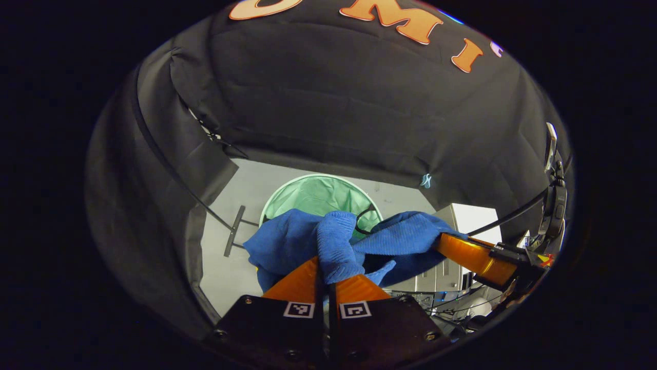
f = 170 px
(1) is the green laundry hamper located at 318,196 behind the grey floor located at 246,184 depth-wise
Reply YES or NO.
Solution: NO
